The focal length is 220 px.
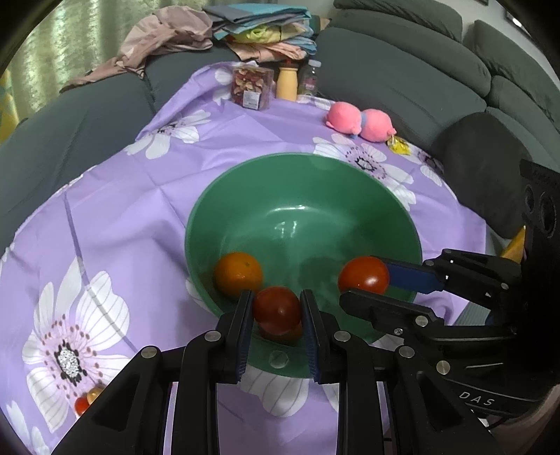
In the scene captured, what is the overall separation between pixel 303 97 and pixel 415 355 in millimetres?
721

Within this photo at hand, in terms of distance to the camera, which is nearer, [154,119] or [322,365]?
[322,365]

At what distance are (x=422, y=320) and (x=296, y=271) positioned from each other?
0.505ft

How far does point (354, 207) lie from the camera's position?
0.24 metres

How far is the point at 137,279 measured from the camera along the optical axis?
0.18m

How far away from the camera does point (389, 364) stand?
63 millimetres

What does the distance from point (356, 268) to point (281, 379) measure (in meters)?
0.10

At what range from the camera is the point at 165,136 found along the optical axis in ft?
1.16

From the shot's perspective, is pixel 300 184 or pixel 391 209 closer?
pixel 391 209

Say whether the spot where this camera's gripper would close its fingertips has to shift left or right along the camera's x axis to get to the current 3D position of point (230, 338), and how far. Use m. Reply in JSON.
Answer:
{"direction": "left", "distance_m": 0.019}

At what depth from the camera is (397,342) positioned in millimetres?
172

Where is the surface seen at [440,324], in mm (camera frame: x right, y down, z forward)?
(77, 40, 76)

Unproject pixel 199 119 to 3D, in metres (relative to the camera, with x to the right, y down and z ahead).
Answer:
(-0.186, -0.283, 0.425)

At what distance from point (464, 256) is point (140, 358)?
198mm

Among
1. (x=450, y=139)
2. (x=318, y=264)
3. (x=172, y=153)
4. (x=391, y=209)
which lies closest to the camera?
(x=391, y=209)

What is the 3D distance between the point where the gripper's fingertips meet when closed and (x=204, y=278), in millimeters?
66

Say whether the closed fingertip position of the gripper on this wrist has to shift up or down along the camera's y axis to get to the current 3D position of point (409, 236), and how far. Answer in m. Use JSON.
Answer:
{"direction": "up", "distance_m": 0.038}

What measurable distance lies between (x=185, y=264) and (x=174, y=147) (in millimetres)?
252

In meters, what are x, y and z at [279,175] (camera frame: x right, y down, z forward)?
(0.001, -0.073, 0.238)

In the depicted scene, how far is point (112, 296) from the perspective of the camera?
0.17m

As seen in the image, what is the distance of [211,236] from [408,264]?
0.550 ft

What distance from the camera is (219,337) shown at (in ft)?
0.25

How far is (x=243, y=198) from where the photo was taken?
23.0 centimetres

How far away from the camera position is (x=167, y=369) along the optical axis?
0.199 feet

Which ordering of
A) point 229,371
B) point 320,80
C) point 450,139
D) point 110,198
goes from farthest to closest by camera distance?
point 320,80 → point 450,139 → point 110,198 → point 229,371

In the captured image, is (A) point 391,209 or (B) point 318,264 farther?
(B) point 318,264

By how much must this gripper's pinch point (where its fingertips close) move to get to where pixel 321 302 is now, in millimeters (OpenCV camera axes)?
(43, 28, 77)
